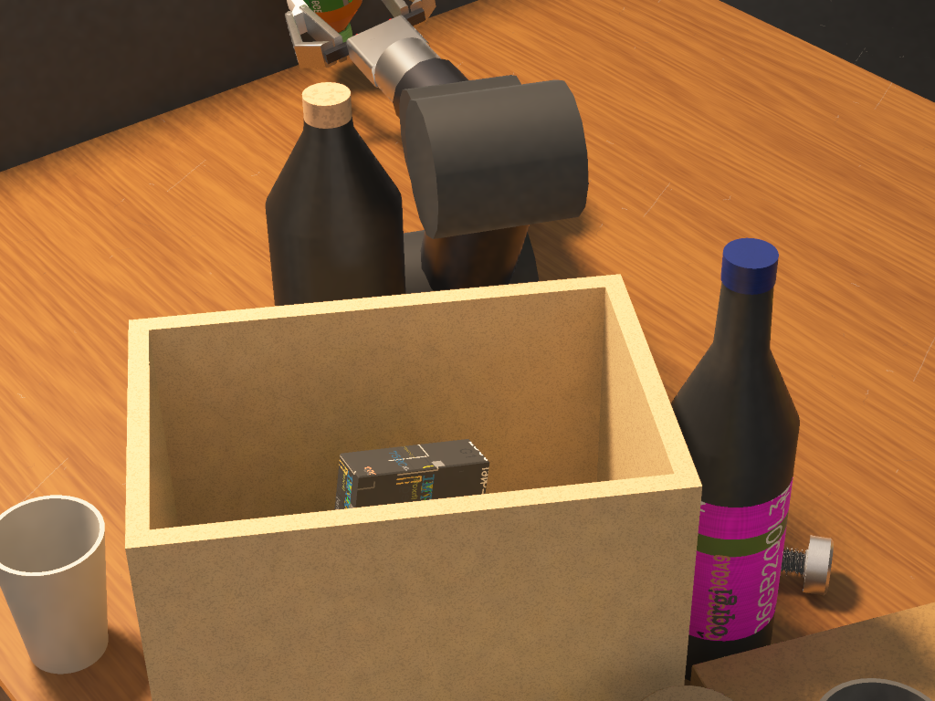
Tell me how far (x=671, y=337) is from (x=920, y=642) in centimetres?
38.9

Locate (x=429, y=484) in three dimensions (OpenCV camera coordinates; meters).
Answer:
(-0.022, 0.078, 1.013)

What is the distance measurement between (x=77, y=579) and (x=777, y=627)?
0.448 m

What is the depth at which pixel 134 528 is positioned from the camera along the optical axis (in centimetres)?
89.4

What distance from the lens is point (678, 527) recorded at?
0.930 meters

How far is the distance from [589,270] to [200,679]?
62.7 cm

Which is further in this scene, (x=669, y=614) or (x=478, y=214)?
(x=478, y=214)

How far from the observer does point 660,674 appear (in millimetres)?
998

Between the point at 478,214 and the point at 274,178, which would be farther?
the point at 274,178

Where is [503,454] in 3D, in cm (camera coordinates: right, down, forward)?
(2.3, 6.7, 113.0)

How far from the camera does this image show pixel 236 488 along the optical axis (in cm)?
111.5

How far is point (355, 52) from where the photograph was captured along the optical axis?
156.2 cm

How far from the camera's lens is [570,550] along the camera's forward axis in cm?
92.9

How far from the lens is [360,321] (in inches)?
41.38

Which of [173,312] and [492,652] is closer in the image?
[492,652]

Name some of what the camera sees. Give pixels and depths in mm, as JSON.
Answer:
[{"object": "bottle", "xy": [739, 462], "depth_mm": 984}]

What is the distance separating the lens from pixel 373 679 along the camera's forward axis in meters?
0.966

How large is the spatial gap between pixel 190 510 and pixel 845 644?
1.380 feet
